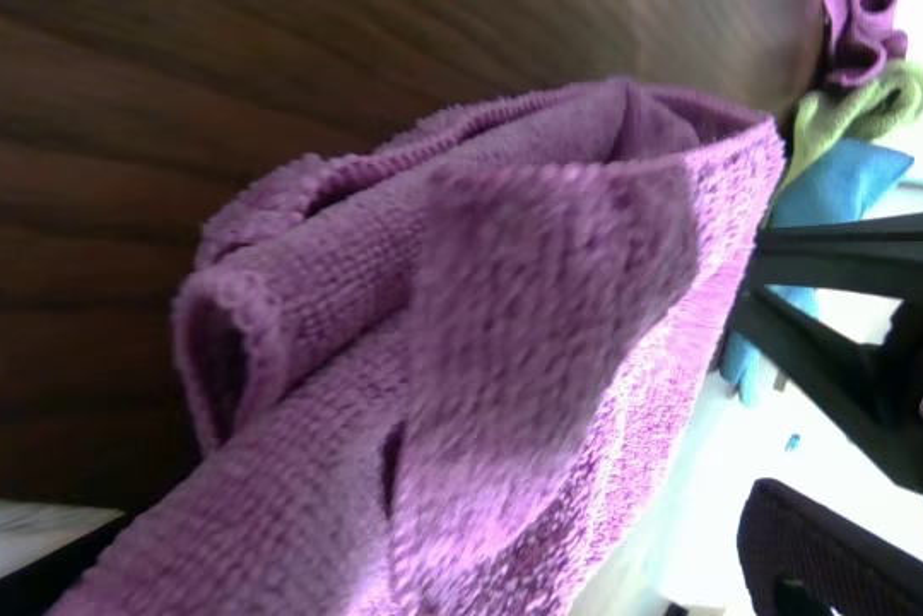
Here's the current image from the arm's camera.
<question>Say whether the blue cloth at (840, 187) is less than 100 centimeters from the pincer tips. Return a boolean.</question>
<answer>true</answer>
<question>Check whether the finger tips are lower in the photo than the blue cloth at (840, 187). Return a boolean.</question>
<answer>true</answer>
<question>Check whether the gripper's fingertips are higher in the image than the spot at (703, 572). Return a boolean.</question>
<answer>true</answer>
